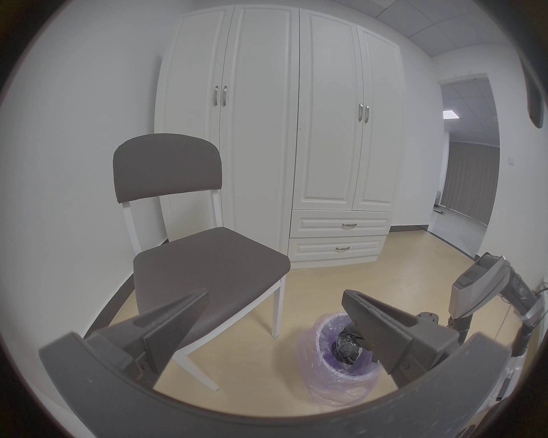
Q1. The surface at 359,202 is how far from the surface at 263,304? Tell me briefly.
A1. Best guess: 0.846 metres.

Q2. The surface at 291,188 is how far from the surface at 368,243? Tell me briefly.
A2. Best guess: 0.733 metres.

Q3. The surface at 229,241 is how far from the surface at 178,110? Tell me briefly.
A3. Best guess: 0.751 metres.

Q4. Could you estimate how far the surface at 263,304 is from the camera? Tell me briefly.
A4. The depth is 0.732 metres.

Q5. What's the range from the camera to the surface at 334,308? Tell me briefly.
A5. Its depth is about 0.696 metres.

